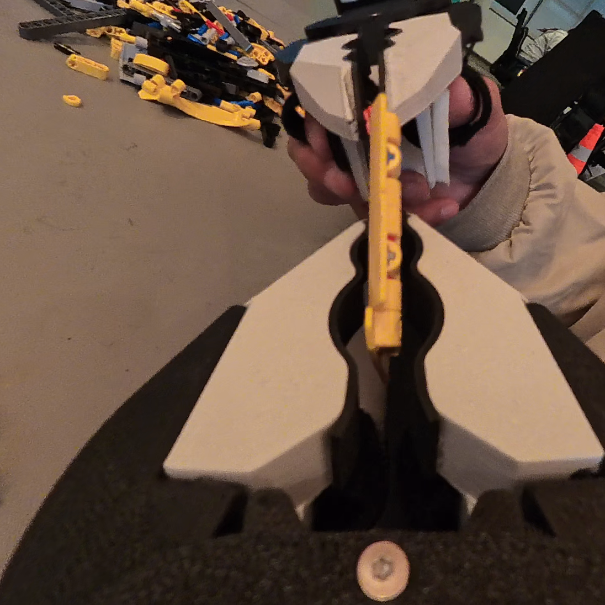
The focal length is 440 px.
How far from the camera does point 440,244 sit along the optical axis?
11.0cm

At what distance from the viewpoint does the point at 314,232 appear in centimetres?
31.5

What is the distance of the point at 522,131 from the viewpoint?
27.3 cm

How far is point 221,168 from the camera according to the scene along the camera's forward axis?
1.058ft

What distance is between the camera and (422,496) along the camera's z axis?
189 millimetres

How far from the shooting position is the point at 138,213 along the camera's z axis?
26.2 cm

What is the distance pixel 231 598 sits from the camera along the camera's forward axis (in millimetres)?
53

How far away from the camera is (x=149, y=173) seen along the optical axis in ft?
0.945

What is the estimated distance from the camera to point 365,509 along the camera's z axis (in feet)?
0.631
